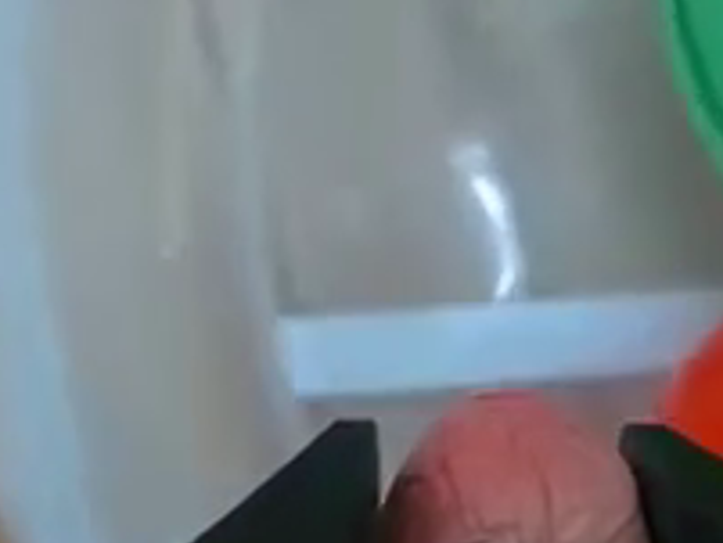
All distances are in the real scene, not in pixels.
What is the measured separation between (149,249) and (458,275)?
4.6cm

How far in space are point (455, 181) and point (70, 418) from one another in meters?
0.067

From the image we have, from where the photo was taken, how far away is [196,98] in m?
0.176

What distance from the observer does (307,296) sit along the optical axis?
17.2 centimetres

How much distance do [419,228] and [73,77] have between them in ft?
0.185

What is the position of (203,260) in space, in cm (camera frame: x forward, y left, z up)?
(17.4, 2.3, 0.2)

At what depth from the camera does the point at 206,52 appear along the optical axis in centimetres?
17.6

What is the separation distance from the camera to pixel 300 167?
176 mm

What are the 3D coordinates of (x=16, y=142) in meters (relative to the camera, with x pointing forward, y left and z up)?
(0.174, 0.051, 0.019)

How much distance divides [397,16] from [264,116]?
1.01 inches

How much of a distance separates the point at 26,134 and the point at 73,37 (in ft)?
0.053

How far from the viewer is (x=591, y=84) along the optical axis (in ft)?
0.584

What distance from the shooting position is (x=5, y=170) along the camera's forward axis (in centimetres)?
17.4

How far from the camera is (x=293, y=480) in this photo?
91mm

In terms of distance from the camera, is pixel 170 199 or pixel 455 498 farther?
pixel 170 199

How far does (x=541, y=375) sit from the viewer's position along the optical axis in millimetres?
171

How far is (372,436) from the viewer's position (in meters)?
0.102

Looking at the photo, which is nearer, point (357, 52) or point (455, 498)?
point (455, 498)

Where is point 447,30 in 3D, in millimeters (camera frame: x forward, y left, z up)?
(178, -13, 37)

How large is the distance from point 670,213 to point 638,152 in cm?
1.1
